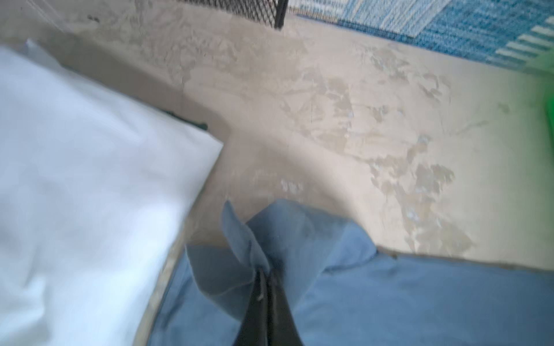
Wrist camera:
How far are point <149, 42> and the white pillow at <75, 179> from each other? (in centimeters)
Answer: 18.0 centimetres
How far is point <121, 253> away from point <332, 202>? (in centimeters)
Answer: 21.5 centimetres
Please tell me the depth of the white pillow at <75, 179> as seen from the camera. (in centimeters)
Answer: 16.0 centimetres
